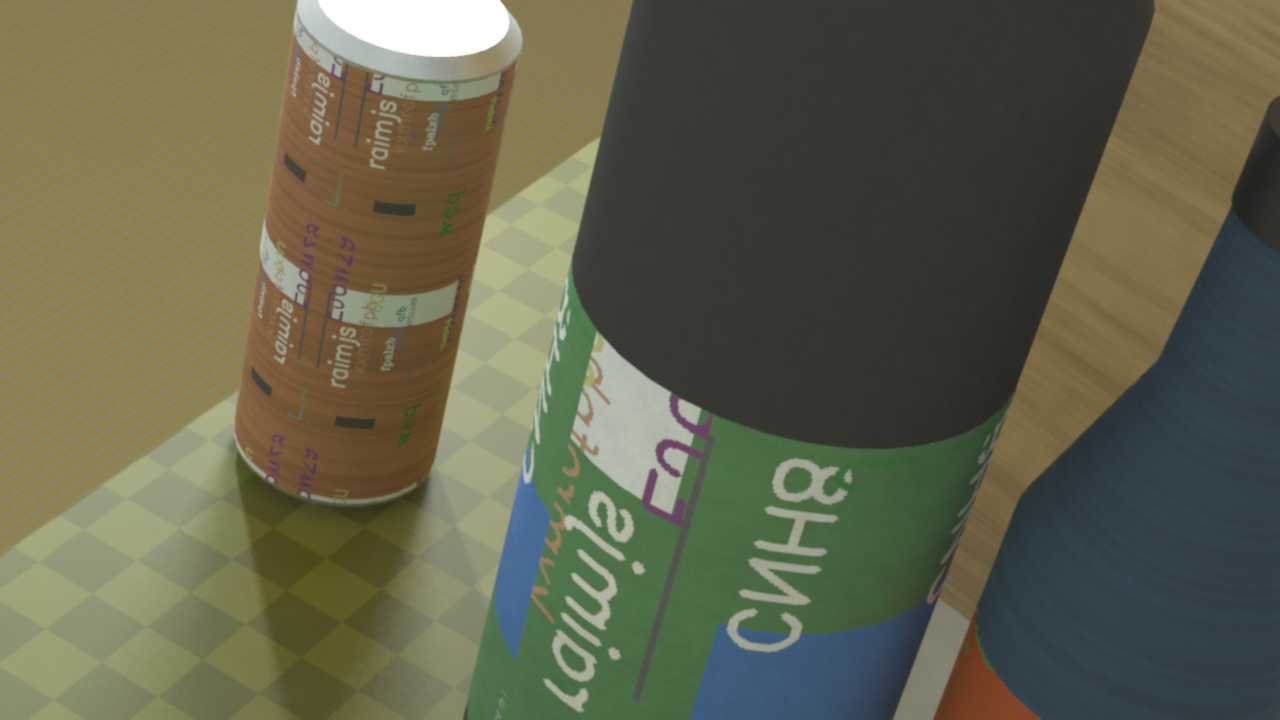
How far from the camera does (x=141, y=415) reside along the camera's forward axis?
6.823ft

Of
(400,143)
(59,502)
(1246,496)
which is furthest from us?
(59,502)

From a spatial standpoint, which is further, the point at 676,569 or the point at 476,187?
the point at 476,187

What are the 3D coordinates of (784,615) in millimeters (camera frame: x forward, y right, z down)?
(465, 27, 47)

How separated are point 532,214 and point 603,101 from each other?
1906 mm

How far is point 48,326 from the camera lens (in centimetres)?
215.0

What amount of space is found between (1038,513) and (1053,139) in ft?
0.25

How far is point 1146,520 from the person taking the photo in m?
0.44

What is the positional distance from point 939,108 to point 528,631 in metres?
0.15

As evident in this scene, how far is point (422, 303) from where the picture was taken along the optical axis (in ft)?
1.99

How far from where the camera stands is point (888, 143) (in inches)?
16.01

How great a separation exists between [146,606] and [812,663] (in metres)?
0.20

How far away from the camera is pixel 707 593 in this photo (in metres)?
0.46

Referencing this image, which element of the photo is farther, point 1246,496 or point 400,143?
point 400,143

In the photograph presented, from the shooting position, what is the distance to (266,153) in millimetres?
2444

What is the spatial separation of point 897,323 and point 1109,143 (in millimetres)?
175

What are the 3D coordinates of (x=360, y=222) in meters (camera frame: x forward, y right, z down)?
(0.588, -0.065, -0.032)

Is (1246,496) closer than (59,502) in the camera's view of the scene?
Yes

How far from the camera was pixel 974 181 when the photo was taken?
0.41 m

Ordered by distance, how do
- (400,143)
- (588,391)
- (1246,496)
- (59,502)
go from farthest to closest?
(59,502), (400,143), (588,391), (1246,496)

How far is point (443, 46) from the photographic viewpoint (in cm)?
57.2

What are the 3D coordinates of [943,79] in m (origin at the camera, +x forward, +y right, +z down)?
(0.400, 0.048, -0.045)

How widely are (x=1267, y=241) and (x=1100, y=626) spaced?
7.6 centimetres
